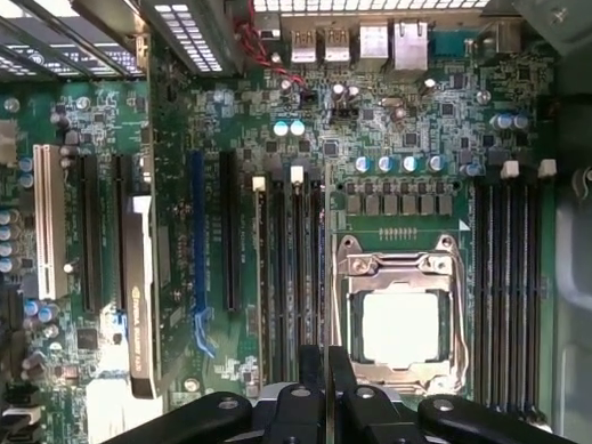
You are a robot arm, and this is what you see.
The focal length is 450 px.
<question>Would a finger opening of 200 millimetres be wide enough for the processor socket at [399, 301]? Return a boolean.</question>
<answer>true</answer>
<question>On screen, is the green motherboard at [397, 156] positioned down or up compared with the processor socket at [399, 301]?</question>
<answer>up</answer>
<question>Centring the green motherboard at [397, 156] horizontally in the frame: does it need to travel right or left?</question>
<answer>left</answer>
